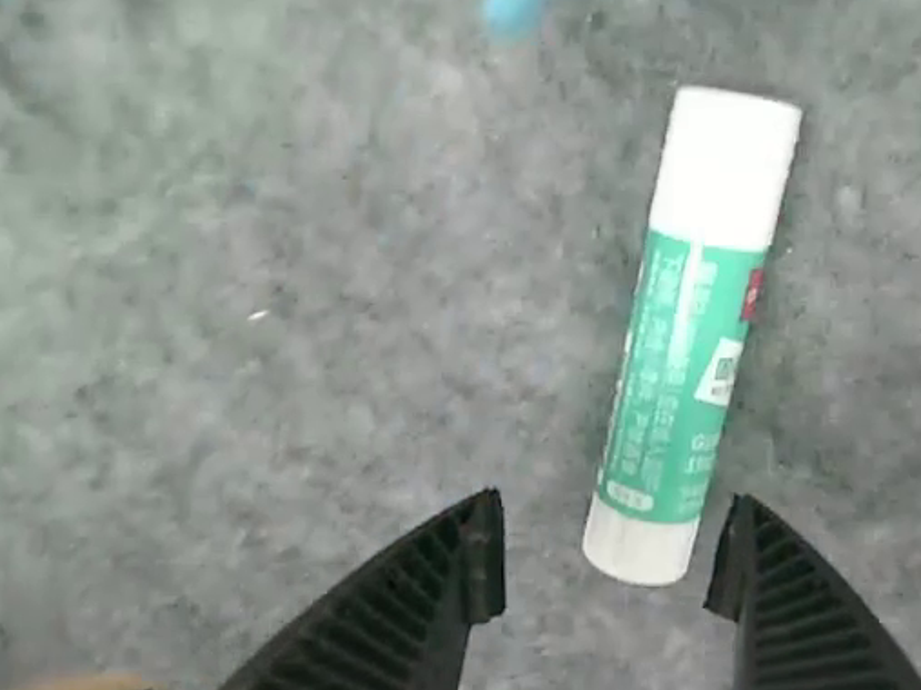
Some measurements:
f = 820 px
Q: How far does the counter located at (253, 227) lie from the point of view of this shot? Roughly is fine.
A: 6 inches
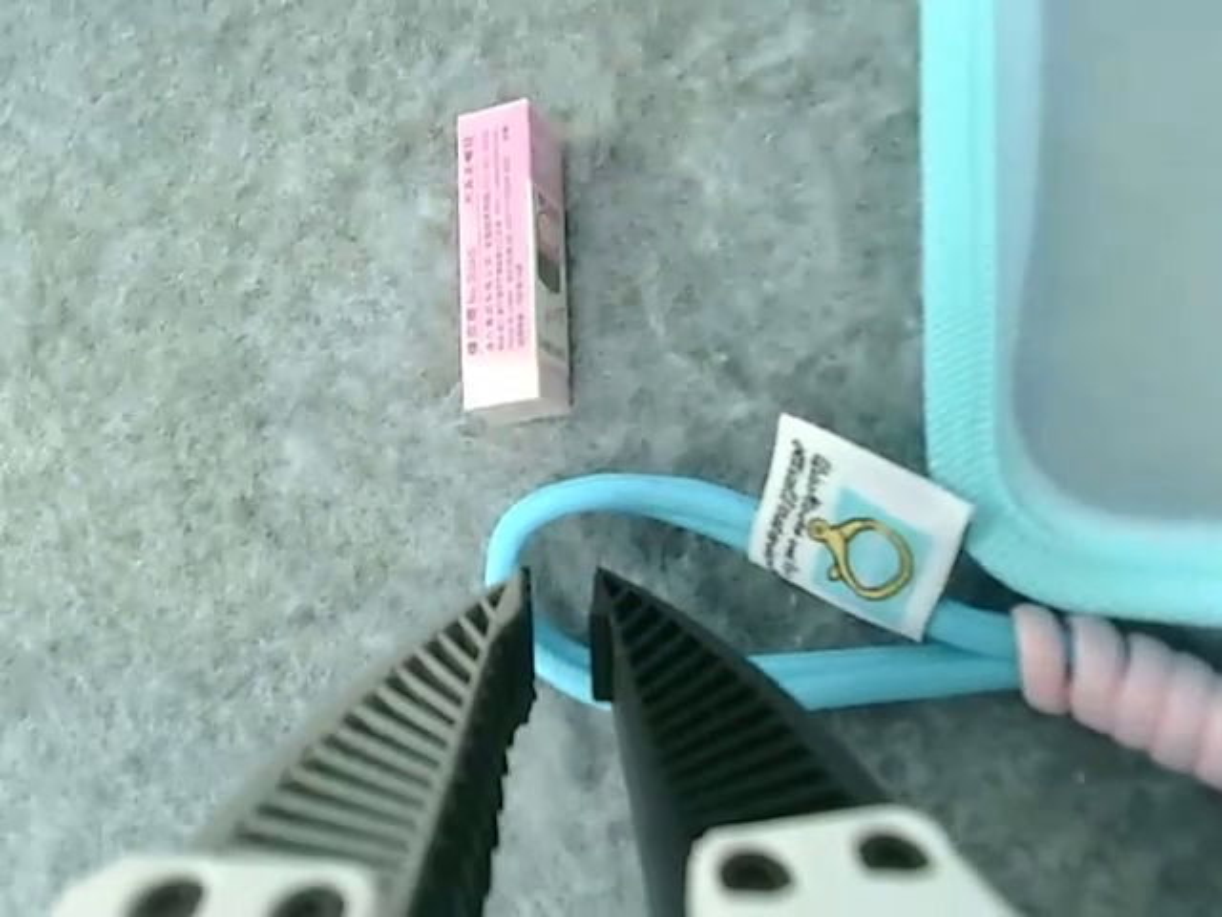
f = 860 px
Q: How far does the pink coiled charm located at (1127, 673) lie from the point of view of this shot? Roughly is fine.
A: 4 inches
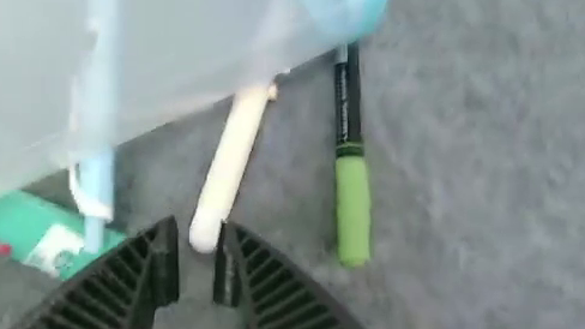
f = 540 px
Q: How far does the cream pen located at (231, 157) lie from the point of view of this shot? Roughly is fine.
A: 8 inches
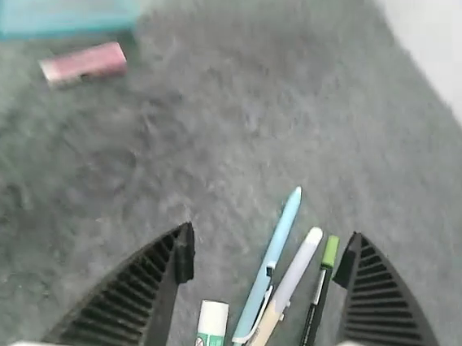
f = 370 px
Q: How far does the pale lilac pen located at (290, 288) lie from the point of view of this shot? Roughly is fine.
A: 11 inches
